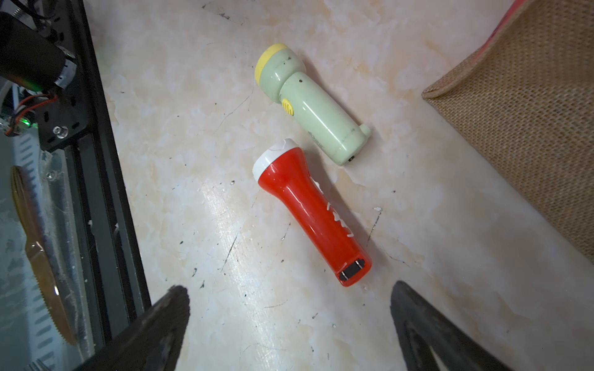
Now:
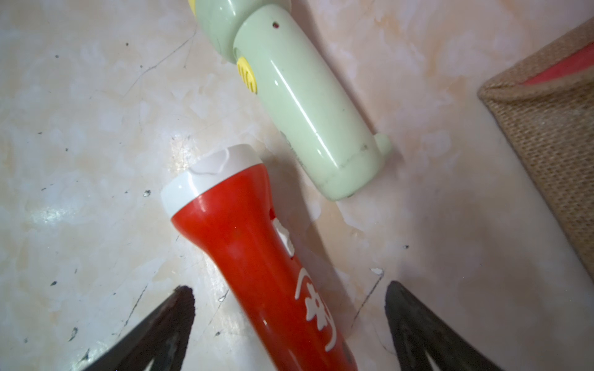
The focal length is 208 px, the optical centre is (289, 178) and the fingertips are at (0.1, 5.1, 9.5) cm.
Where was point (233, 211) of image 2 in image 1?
[288, 171]
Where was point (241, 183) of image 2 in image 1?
[291, 156]
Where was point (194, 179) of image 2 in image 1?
[270, 155]
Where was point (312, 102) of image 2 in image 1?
[322, 113]
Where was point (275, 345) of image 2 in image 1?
[319, 236]
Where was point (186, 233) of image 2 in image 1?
[265, 186]
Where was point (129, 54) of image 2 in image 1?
[217, 108]
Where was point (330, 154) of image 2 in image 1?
[335, 136]
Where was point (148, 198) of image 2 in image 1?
[233, 185]
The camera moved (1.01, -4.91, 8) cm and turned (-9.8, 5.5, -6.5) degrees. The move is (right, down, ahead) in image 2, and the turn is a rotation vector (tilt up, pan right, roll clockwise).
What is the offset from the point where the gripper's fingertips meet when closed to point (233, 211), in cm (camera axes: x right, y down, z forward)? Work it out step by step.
Same point in image 1: (288, 171)
Lens distortion: small
Corrected for the turn = (288, 171) rotated by (9.8, -5.5, 6.5) degrees = (271, 134)
Disparity in y = 134 - 211 = -77 px
Pixels from centre = 134 - 178 = -44 px
Depth = (focal length * move down - pixels from centre * move ahead) / disparity = (208 * (-4.91) - (-44) * 8) / (-77) = (-1021.28 - (-352)) / (-77) = -669.28 / (-77) = 8.7 cm
Right of the camera = (x - centre x) * depth / focal length = (233 - 289) * 8.7 / 208 = -2.3 cm
Down from the camera = (y - centre y) * depth / focal length = (211 - 178) * 8.7 / 208 = 1.4 cm
From the fingertips = (right, down, depth) - fingertips = (-2.3, 1.4, 8.7) - (0.1, 5.1, 9.5) = (-2.4, -3.7, -0.8) cm
Would the fingertips close on that exact spot? no
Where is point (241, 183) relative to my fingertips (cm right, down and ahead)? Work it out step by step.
Same point in image 1: (291, 156)
Lens distortion: small
Corrected for the turn = (291, 156) rotated by (9.8, -5.5, 6.5) degrees = (275, 118)
Disparity in y = 118 - 183 = -65 px
Pixels from centre = 118 - 178 = -60 px
Depth = (focal length * move down - pixels from centre * move ahead) / disparity = (208 * (-4.91) - (-60) * 8) / (-65) = (-1021.28 - (-480)) / (-65) = -541.28 / (-65) = 8.3 cm
Right of the camera = (x - centre x) * depth / focal length = (241 - 289) * 8.3 / 208 = -1.9 cm
Down from the camera = (y - centre y) * depth / focal length = (183 - 178) * 8.3 / 208 = 0.2 cm
From the fingertips = (right, down, depth) - fingertips = (-1.9, 0.2, 8.3) - (0.1, 5.1, 9.5) = (-2.0, -4.9, -1.2) cm
Would the fingertips close on that exact spot? no
